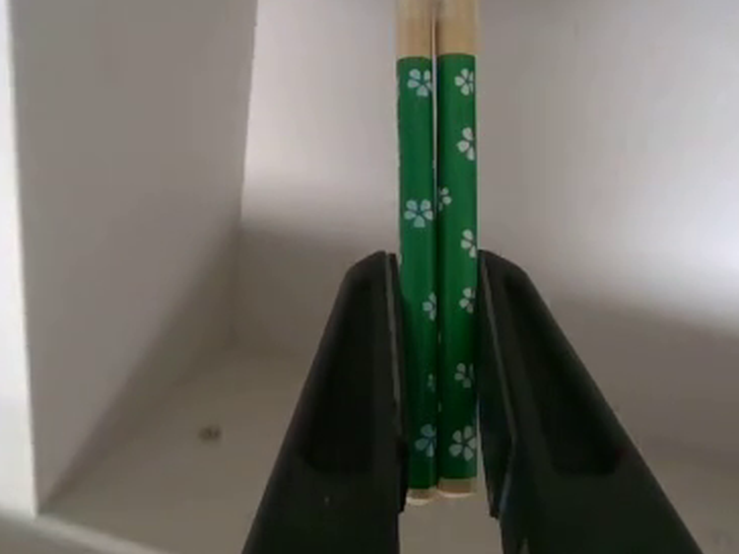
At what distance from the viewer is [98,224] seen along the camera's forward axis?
0.212m

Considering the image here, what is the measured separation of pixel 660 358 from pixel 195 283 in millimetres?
209

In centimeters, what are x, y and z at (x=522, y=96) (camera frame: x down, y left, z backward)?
(-7.5, -6.4, -27.6)

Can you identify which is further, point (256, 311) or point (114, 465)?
point (256, 311)

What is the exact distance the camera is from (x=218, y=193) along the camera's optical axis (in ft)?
0.934

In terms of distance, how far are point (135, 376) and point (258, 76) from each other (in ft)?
0.447

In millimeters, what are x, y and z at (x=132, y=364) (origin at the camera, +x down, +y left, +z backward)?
(33, 88, -249)

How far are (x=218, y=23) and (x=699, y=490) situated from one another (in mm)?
267

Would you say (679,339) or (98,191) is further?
(679,339)

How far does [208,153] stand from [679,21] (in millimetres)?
193

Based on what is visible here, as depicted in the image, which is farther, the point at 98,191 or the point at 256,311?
the point at 256,311

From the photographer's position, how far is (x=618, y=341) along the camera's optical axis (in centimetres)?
29.9

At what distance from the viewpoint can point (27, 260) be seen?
187 mm

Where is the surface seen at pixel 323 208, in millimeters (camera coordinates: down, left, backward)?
(-31, 20, -302)

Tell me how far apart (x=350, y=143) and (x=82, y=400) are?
0.150m

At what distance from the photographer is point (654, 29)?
0.260 metres

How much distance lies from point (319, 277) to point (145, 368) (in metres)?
0.092

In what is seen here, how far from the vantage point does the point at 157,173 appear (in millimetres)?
236

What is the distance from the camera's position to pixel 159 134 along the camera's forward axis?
232 millimetres

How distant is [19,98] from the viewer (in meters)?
0.170

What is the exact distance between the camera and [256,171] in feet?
0.996
